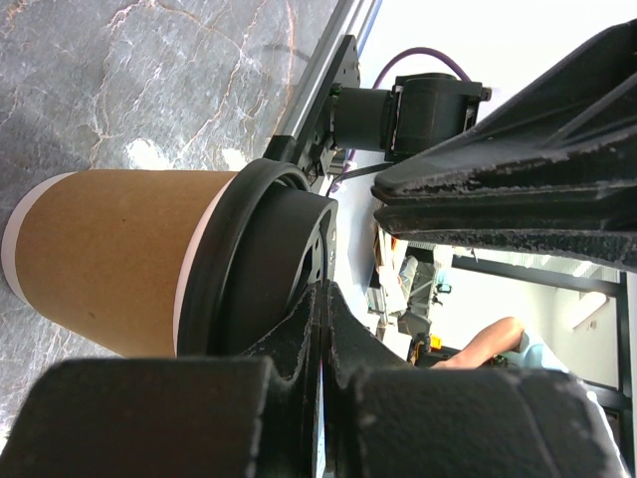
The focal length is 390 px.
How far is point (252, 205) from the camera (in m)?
0.105
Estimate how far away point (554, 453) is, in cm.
2.9
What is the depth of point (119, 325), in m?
0.112
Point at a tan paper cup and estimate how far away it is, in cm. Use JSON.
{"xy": [101, 244], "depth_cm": 11.4}
